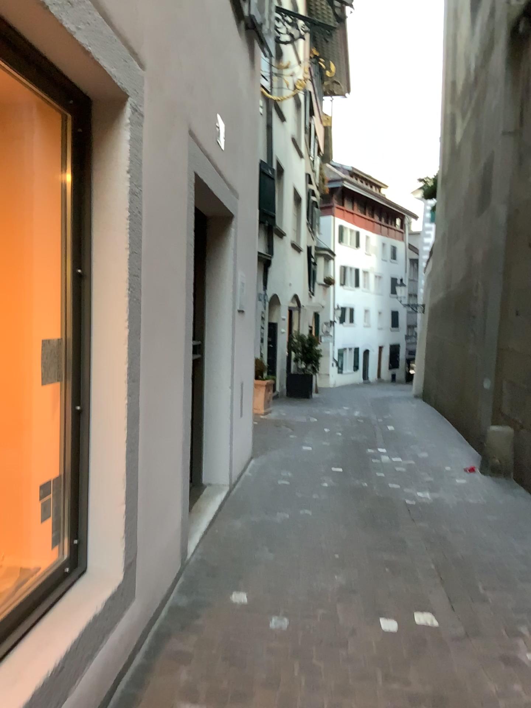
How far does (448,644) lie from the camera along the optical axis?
248 cm

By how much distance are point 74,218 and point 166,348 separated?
0.65 m

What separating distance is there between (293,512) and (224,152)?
2507 mm

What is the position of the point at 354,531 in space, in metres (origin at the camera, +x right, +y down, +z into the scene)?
(0.57, 1.18, 3.77)

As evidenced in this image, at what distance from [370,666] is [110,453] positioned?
51.1 inches

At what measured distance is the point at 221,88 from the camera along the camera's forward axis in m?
3.85

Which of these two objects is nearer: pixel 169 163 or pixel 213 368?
pixel 169 163

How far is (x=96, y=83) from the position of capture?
1.91 m

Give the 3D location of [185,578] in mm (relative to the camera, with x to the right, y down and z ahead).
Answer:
(-394, 1154, 2930)

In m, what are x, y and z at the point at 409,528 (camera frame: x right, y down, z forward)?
(0.95, 1.20, 3.87)

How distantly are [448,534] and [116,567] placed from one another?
7.92ft

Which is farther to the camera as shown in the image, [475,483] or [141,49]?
[475,483]

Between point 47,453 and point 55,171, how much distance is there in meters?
1.00

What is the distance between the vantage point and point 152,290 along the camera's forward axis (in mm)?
2363

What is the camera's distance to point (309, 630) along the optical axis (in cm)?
251

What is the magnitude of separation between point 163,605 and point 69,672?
935 mm

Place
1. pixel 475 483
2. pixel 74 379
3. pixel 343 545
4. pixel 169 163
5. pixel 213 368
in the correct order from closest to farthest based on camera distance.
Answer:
pixel 74 379 → pixel 169 163 → pixel 343 545 → pixel 213 368 → pixel 475 483

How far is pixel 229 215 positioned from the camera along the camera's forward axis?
4.45 m

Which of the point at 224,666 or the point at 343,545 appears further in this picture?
the point at 343,545

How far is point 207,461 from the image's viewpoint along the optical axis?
450 centimetres

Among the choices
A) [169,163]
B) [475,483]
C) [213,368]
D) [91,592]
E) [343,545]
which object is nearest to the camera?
[91,592]

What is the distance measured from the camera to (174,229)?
2.51 m

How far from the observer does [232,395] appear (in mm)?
4773
